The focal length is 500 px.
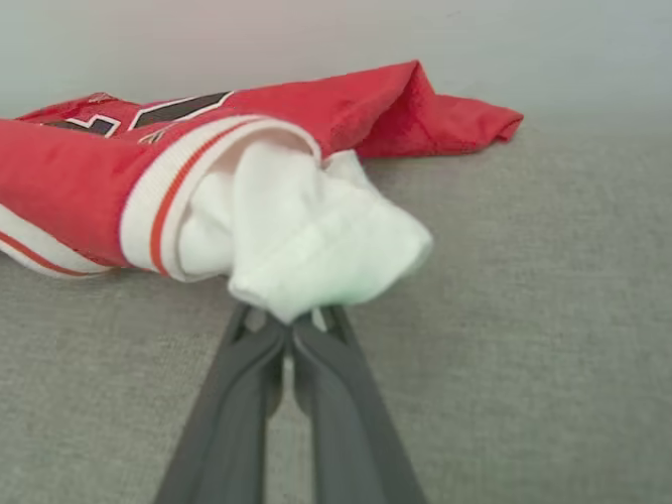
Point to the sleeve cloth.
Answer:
(312, 245)

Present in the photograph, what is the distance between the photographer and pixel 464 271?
0.213 metres

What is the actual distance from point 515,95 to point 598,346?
303 mm

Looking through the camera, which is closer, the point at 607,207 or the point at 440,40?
the point at 607,207

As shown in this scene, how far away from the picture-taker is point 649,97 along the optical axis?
16.74 inches

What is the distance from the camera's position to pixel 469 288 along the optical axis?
0.677 ft

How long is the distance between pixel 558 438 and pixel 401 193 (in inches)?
5.03

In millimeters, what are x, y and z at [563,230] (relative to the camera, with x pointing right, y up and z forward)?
(99, 10, 226)

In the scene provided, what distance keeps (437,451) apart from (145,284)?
13.7 cm

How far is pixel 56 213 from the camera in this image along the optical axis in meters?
0.165

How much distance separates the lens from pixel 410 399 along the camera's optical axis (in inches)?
6.96

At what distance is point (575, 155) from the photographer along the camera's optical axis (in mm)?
262

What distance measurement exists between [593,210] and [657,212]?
1.04 inches

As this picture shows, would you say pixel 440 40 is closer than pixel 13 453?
No

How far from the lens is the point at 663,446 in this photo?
16.5cm

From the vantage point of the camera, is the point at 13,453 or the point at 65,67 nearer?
the point at 13,453

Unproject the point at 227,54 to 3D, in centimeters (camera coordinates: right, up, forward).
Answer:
(-9.6, 17.5, 42.4)

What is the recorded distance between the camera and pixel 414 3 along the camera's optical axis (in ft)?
1.245
